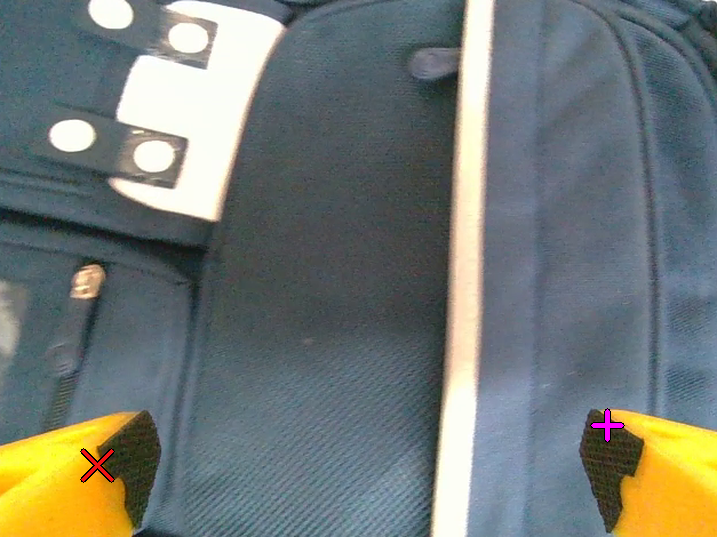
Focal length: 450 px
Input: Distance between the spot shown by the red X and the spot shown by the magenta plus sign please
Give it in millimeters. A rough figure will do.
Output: 93
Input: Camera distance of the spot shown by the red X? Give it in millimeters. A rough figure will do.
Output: 75
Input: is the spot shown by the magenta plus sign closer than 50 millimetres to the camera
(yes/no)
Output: no
